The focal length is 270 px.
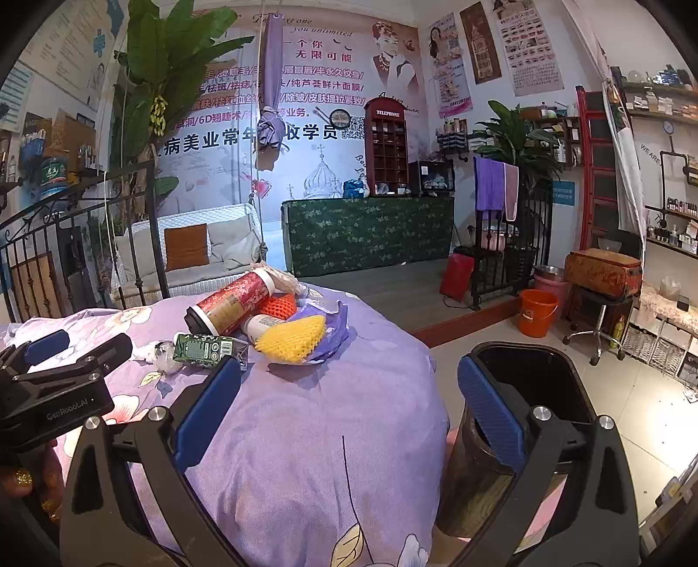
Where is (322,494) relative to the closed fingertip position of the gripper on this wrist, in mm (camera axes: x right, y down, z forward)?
(-28, 157, 60)

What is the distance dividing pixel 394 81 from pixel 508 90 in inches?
59.09

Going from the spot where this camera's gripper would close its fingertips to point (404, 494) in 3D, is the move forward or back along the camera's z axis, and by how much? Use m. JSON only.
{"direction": "forward", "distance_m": 0.070}

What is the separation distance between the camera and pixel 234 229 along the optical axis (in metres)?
1.868

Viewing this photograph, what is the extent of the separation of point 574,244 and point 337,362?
7.504 ft

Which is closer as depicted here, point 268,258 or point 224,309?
point 224,309

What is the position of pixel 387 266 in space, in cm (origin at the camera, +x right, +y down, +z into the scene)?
(37.2, -17.2, 277.5)

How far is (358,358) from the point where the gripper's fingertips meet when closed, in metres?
0.257

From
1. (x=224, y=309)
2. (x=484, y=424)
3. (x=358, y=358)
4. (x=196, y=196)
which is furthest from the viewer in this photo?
(x=196, y=196)

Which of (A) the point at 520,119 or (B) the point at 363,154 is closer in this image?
(A) the point at 520,119

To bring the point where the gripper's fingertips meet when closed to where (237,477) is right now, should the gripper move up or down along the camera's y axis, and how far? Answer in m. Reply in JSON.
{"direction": "down", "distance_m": 0.152}

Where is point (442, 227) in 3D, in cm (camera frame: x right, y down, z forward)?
(104.8, -63.6, 292.6)

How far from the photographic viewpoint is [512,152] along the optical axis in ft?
5.787

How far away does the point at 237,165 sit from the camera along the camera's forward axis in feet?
7.934

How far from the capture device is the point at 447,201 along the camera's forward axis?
288.5 centimetres

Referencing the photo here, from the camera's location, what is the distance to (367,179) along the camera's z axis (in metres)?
2.903

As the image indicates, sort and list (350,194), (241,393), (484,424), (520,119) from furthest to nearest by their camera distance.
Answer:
1. (350,194)
2. (520,119)
3. (241,393)
4. (484,424)

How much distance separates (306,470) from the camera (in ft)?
0.695

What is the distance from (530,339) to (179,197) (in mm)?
3303

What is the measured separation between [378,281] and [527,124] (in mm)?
1960

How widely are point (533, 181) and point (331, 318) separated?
190.4cm

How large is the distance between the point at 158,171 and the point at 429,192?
2.999 m

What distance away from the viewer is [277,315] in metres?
0.508

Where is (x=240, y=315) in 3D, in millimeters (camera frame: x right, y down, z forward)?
(-207, 60, 472)

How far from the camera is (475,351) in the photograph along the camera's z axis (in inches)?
17.70

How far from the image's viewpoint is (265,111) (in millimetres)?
2111
